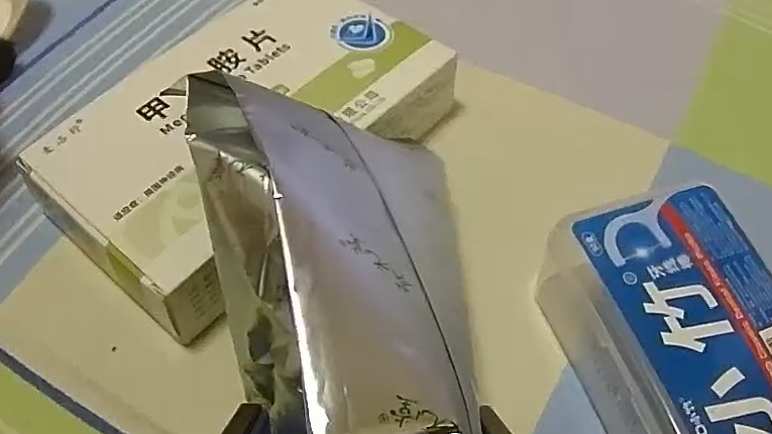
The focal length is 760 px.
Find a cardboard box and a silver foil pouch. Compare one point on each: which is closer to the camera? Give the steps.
Cardboard box: pixel (111, 174), depth: about 20.0 cm
Silver foil pouch: pixel (329, 223), depth: about 12.5 cm
Compare the depths: 12.5 < 20.0
Closer: silver foil pouch
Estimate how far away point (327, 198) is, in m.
0.13
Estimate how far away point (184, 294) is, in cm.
18.4
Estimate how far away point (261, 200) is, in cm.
12.9
